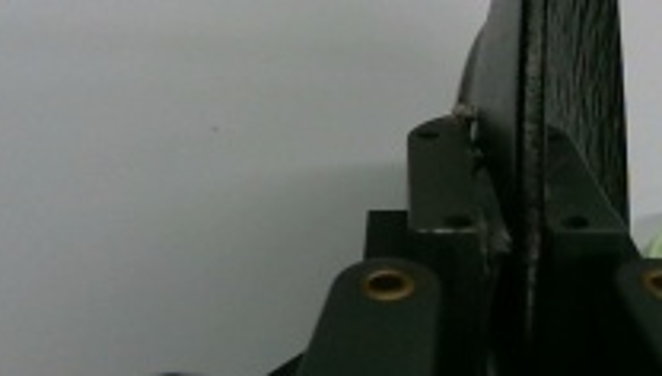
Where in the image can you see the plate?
(571, 65)

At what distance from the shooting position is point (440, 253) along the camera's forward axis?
0.080 metres

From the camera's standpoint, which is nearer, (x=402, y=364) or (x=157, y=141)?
(x=402, y=364)

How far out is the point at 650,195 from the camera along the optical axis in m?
0.281

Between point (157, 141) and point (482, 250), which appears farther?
point (157, 141)

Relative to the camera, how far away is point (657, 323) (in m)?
0.063

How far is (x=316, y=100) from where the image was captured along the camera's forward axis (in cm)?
25.5

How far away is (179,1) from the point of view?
25.8 centimetres

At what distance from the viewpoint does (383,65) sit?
0.891 ft

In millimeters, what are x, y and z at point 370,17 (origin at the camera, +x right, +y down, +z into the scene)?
(17, -71, 282)

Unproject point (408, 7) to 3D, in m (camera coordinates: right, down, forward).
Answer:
(0.034, -0.078, 0.292)

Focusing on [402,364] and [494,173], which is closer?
[402,364]

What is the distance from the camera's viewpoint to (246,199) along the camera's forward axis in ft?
0.749

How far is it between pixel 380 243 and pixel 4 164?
0.518ft

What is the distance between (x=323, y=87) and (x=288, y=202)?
0.166 feet

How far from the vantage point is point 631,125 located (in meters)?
0.298

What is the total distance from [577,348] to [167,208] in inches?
6.38

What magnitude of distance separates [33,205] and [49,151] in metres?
0.018
